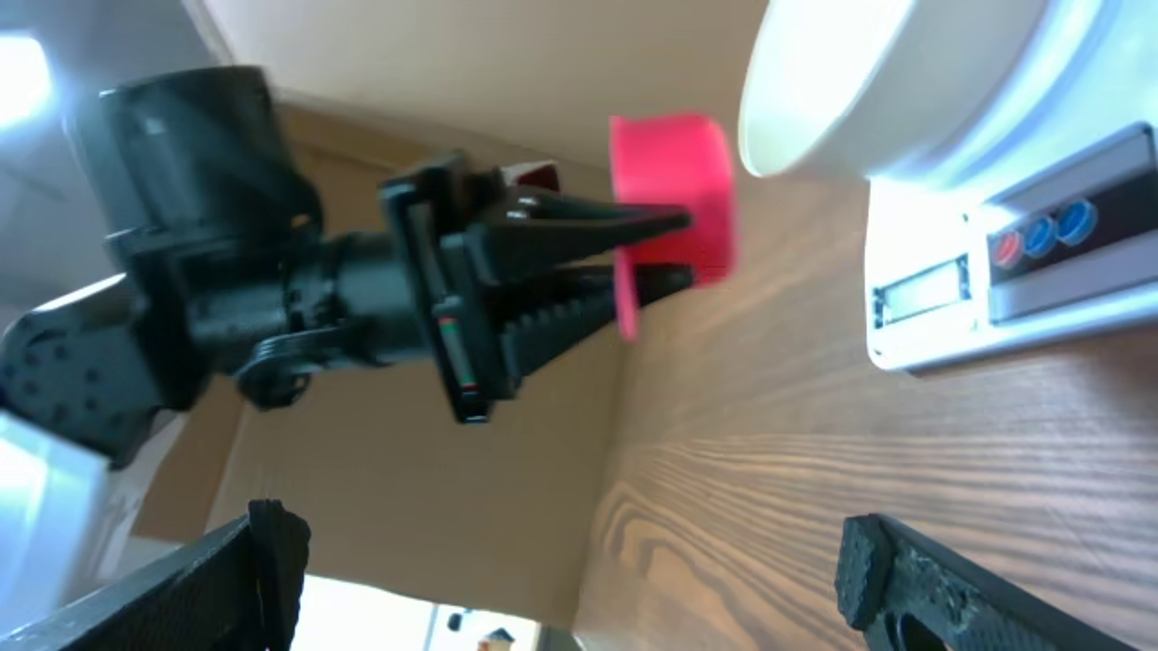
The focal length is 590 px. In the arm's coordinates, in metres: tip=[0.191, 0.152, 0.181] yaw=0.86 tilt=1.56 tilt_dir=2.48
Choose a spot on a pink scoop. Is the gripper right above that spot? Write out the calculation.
Pink scoop: at (670, 150)
Going straight down, the gripper lands: right of the image
Offset right in the image ≈ 0.035 m (measured parallel to the ground, though from here the point appears left of the landing spot)
Offset up in the image ≈ 0.185 m
Image right, in the arm's axes = (cos(yaw), sin(yaw)) = (cos(0.86), sin(0.86)) = (0.652, 0.758)
Image up, in the arm's axes = (-sin(yaw), cos(yaw)) = (-0.758, 0.652)
Move = offset right × image right + offset up × image up = 0.035 × (0.652, 0.758) + 0.185 × (-0.758, 0.652) = (-0.117, 0.147) m
Goal = tip + move = (0.191, 0.152) + (-0.117, 0.147) = (0.074, 0.299) m
Distance to move = √((-0.117)² + 0.147²) = 0.188 m
Lined up (within 0.02 m)? 0.188 ≥ 0.02, so no
